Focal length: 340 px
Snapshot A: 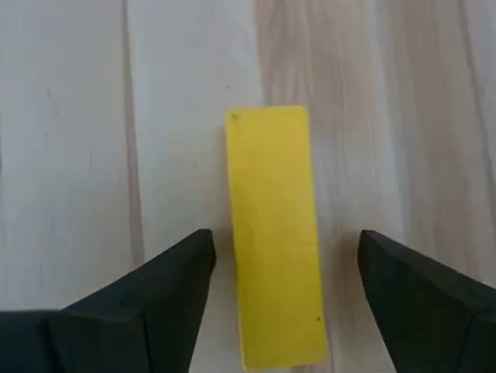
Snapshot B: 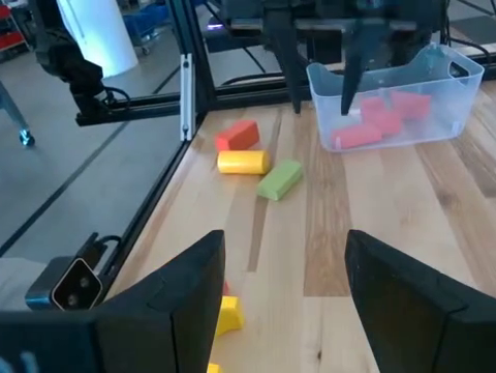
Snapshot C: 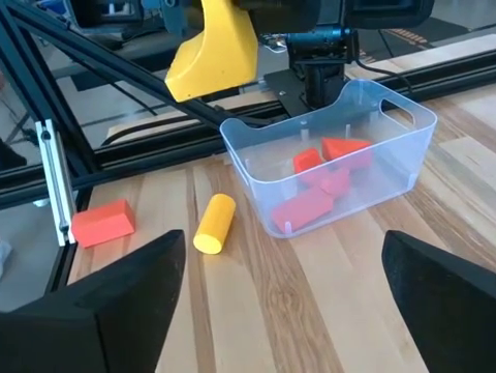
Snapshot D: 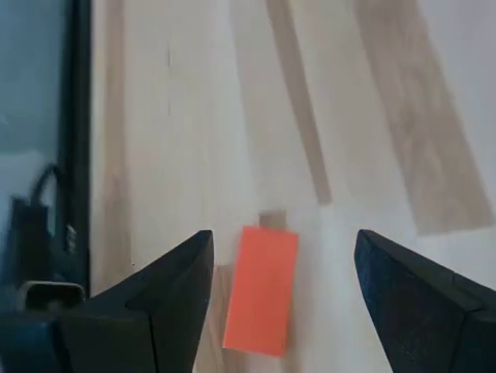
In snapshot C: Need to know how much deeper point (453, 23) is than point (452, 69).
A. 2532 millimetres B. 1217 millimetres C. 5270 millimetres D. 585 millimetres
A
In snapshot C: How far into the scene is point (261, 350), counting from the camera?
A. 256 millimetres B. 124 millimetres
A
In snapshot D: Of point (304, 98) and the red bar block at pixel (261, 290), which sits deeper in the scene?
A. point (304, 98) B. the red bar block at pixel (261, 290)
A
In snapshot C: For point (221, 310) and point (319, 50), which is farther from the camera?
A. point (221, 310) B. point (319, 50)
B
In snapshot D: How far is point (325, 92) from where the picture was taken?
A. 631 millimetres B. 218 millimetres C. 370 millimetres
B
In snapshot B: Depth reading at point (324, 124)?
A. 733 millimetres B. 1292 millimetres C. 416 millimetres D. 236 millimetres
C
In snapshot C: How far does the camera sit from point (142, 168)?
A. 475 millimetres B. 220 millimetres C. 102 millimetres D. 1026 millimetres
A
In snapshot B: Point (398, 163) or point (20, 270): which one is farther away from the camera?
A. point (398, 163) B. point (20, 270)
B
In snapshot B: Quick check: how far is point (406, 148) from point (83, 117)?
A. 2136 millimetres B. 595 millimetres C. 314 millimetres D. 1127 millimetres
B
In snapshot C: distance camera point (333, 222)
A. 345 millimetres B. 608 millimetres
A
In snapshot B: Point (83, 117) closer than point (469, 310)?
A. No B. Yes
A
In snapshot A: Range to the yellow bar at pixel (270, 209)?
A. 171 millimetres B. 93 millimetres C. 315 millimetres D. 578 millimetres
B
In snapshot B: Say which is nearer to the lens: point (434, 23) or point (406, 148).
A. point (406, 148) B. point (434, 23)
B
